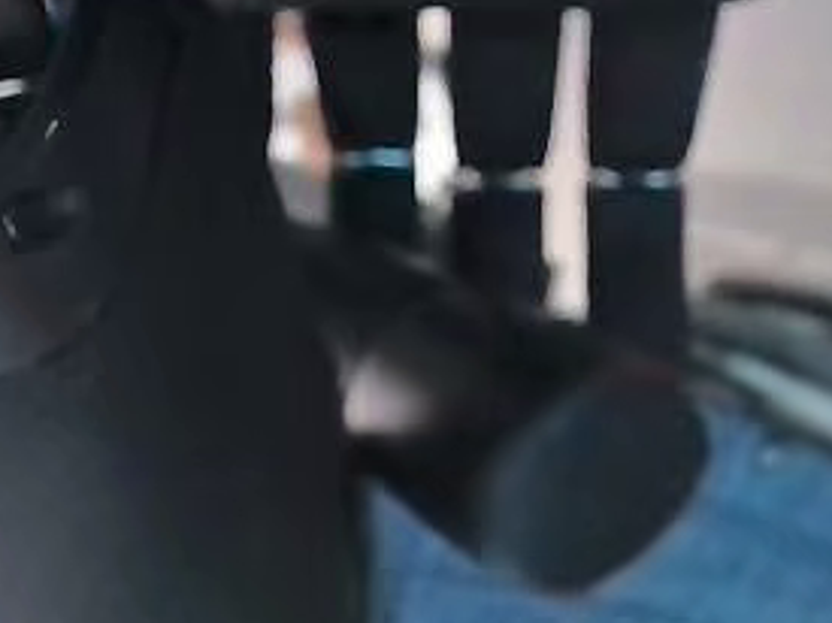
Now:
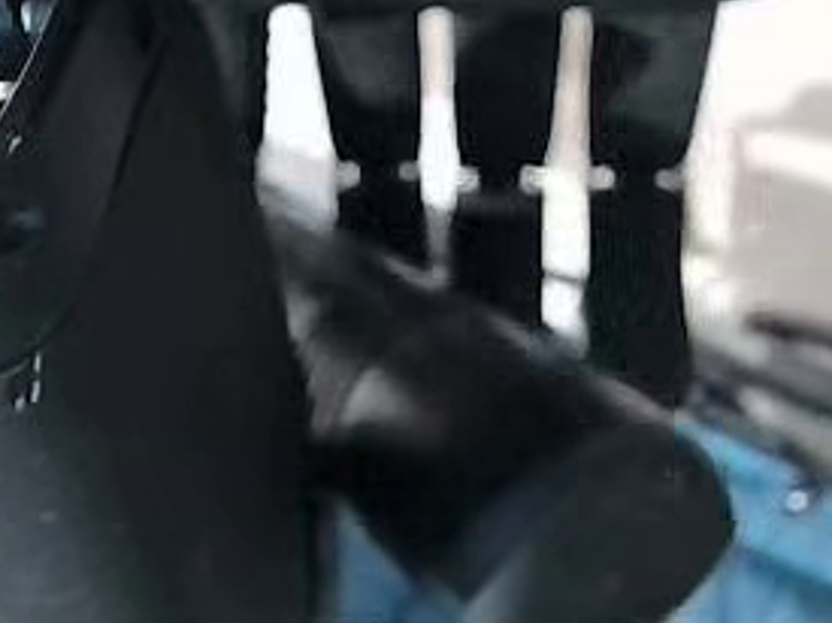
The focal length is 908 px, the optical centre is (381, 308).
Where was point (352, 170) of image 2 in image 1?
moved
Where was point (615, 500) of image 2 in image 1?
moved
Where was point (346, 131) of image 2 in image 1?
moved
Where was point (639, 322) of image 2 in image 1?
moved
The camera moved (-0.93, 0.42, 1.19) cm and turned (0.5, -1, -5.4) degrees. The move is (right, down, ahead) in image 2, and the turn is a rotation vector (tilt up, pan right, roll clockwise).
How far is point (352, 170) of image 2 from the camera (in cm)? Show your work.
Match in image 1: it moved, so can't triangulate
Depth ≈ 14.3 cm
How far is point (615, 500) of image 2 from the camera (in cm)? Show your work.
Match in image 1: it moved, so can't triangulate
Depth ≈ 9.3 cm
